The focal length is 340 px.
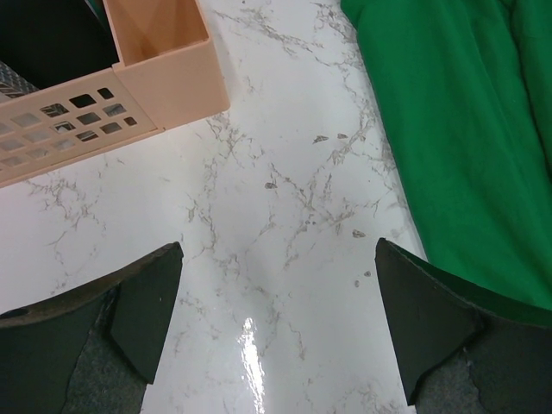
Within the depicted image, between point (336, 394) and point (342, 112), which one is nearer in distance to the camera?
point (336, 394)

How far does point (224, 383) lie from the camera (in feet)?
0.85

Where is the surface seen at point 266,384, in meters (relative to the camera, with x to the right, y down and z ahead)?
(-0.011, 0.135, 0.258)

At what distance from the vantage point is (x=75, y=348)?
0.07m

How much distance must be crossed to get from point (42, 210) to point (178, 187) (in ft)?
0.39

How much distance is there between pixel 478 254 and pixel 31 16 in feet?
1.18

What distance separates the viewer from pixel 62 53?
243 millimetres

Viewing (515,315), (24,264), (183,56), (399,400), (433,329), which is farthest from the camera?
(24,264)

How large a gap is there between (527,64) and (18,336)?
15.85 inches

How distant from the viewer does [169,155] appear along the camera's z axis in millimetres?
303

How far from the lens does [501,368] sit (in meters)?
0.07

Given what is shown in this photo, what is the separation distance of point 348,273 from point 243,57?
22.6 centimetres

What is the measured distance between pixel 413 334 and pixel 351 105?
9.77 inches

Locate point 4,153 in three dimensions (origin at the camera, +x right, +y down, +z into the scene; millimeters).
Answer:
(-215, -42, 260)

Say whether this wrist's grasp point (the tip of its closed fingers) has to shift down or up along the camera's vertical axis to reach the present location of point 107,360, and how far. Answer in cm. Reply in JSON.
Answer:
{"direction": "down", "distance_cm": 2.0}

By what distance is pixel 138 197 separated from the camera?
29.4 cm

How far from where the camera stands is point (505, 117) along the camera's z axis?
30.2cm

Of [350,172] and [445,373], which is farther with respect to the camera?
[350,172]

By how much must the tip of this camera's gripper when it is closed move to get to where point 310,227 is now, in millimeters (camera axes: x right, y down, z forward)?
(27, -3, 138)

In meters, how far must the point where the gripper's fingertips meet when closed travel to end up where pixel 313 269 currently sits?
0.14

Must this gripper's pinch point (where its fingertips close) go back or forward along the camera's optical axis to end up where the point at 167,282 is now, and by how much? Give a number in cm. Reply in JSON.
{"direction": "back", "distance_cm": 1.9}

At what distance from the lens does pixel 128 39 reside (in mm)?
266

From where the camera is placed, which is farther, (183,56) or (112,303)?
(183,56)

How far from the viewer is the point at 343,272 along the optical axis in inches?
10.93

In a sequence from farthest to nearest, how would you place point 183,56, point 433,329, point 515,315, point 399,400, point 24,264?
point 24,264, point 399,400, point 183,56, point 433,329, point 515,315

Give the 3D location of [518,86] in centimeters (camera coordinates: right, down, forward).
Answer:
(21.9, -11.2, 30.8)

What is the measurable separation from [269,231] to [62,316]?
218mm
